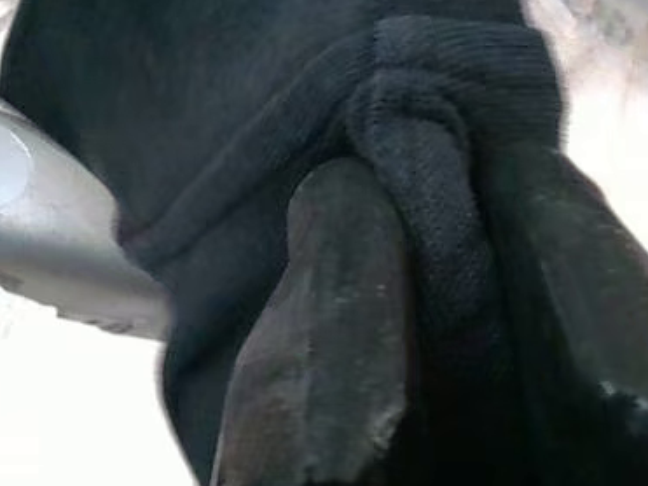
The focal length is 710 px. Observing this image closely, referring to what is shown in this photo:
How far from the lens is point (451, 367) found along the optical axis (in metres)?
0.07

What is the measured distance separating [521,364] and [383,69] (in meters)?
0.04

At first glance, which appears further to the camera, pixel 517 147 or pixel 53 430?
pixel 53 430

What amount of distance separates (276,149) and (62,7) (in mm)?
73

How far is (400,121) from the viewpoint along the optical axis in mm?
83

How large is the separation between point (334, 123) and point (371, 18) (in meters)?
0.02

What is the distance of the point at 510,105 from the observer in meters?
0.09

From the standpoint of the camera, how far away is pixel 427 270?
75 millimetres

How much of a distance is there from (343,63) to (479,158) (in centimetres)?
2.1

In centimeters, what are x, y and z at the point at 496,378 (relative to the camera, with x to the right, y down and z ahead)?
(1.8, 1.4, 7.1)

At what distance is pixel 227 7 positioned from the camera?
119 millimetres

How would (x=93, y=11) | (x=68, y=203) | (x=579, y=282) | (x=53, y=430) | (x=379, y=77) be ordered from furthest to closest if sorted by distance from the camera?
(x=53, y=430) → (x=68, y=203) → (x=93, y=11) → (x=379, y=77) → (x=579, y=282)

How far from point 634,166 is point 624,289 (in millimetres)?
867

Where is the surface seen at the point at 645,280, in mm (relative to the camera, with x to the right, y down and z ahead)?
(29, 3, 62)

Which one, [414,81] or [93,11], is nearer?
[414,81]

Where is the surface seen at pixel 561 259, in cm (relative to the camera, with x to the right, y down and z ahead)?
(2.2, 0.2, 6.4)

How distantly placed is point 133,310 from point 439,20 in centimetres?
31.0

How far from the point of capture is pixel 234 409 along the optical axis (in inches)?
2.51

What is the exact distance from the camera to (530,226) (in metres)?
0.07

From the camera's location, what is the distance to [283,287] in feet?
0.23

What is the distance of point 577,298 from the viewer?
0.199 feet

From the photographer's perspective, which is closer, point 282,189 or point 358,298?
point 358,298

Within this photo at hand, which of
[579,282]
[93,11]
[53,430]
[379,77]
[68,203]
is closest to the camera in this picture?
[579,282]
